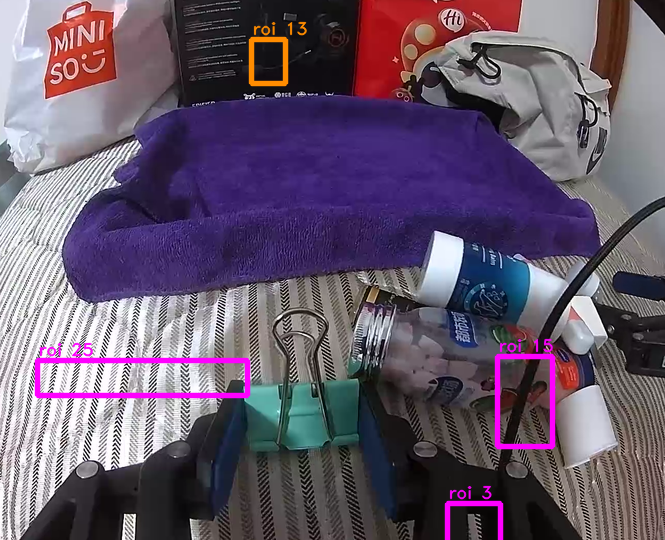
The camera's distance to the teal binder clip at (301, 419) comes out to 10 centimeters.
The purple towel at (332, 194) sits 21 centimeters from the camera.
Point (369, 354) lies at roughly 11 centimeters from the camera.
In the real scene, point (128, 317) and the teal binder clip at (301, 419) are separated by 10 centimeters, point to point.
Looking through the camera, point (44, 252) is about 17 centimeters away.
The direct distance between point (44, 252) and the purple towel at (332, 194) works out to 23 centimeters.
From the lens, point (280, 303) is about 15 centimeters away.
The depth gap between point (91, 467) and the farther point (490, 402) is 5 centimeters.
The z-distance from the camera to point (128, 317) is 14 centimeters.
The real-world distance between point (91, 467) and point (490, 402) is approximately 13 centimeters.
